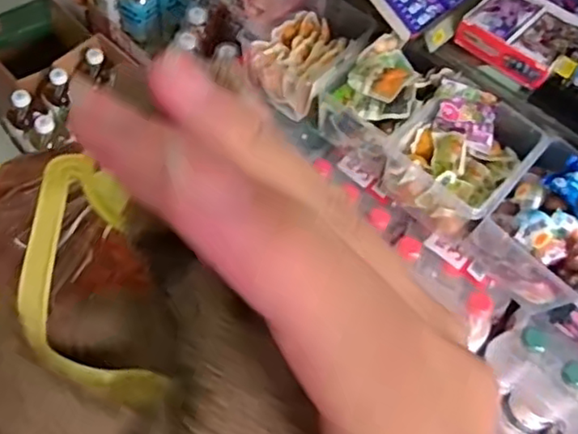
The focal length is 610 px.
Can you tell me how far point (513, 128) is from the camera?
3.072ft

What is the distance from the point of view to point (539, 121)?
0.907 meters

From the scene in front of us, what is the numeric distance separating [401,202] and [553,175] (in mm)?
214

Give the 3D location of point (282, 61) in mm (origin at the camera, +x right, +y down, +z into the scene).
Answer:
(-12, -271, 1017)

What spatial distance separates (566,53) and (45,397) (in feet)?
3.031

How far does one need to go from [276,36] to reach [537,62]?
1.388 feet

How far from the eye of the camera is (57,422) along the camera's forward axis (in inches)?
4.16

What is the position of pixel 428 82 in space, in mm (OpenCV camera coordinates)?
(215, -215, 943)

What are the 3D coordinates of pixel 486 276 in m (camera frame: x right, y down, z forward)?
(0.277, 0.072, 0.923)

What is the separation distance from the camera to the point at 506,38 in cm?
90.6

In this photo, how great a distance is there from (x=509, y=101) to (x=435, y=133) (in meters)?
0.120

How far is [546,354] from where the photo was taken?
88.6cm

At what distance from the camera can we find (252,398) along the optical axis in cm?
10.7

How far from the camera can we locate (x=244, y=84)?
40.41 inches

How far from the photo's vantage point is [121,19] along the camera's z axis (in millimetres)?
1192

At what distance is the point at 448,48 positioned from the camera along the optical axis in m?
0.959
